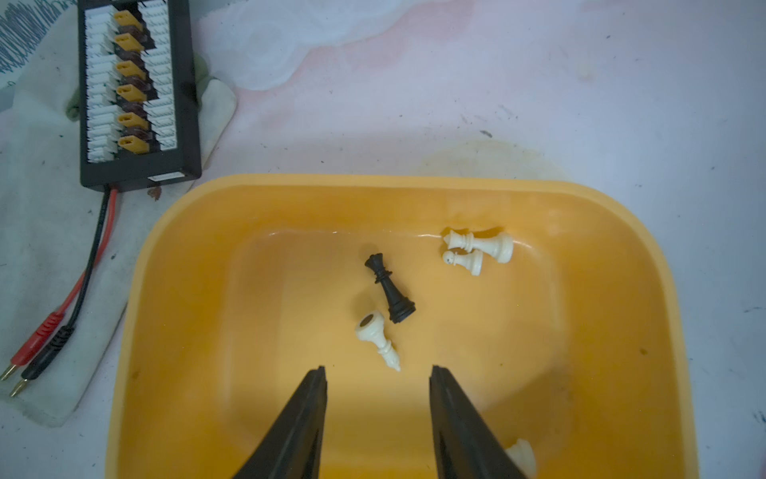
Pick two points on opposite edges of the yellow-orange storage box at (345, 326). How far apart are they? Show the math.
Actual size ~ 24.7 cm
Edges: (125, 326), (682, 326)
Size in pixels = 682 - 125 = 557 px
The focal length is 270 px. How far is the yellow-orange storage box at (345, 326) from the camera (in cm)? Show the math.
Distance from the camera = focal length * actual size / size in pixels = 270 * 24.7 / 557 = 12.0 cm
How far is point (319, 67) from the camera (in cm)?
20.9
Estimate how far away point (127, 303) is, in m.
0.181
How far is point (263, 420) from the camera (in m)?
0.170
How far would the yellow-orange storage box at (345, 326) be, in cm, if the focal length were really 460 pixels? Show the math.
Distance from the camera = focal length * actual size / size in pixels = 460 * 24.7 / 557 = 20.4 cm
